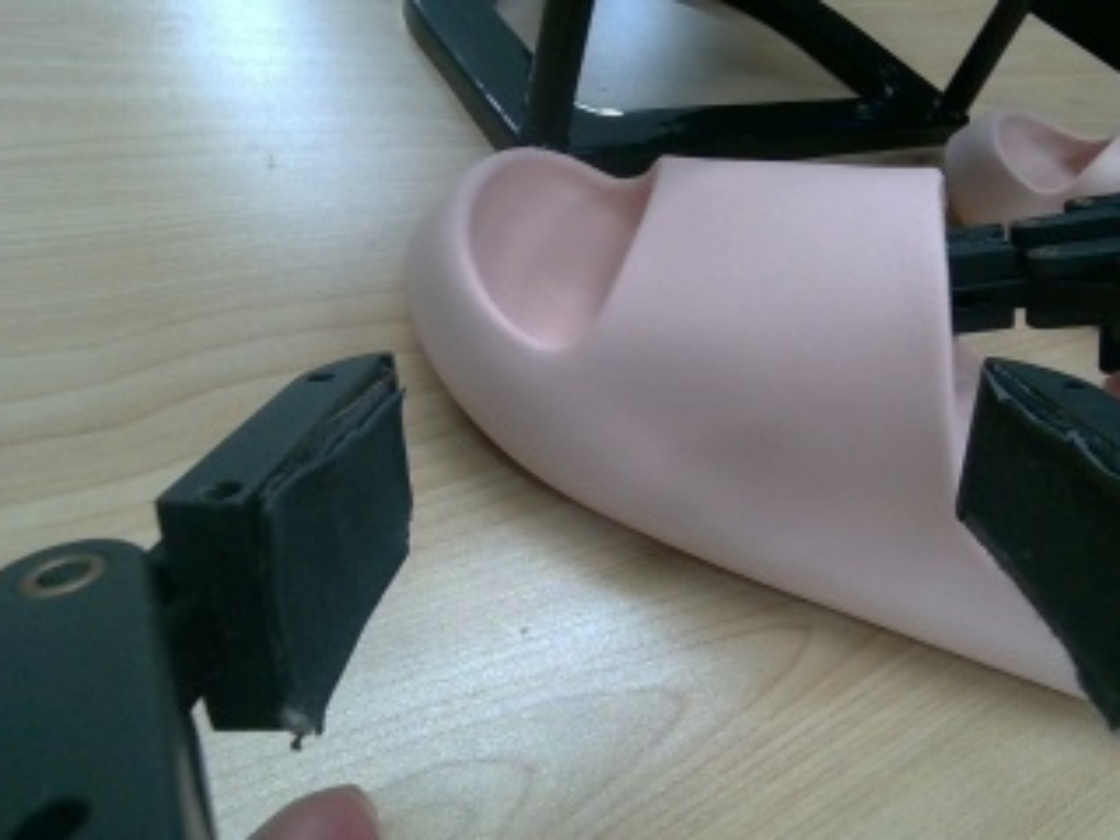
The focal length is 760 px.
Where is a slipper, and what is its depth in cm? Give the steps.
Location: (680, 320)
Opposite edges: (713, 561), (855, 169)
Size in the image = sqrt((855 - 713)^2 + (561 - 169)^2) = 417 px
Real size ≈ 10.0 cm
Distance from the camera = focal length * real size / size in the image = 760 * 10.0 / 417 = 18.2 cm
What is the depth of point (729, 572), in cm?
19.5
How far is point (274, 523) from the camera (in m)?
0.071
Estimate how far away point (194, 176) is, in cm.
23.6
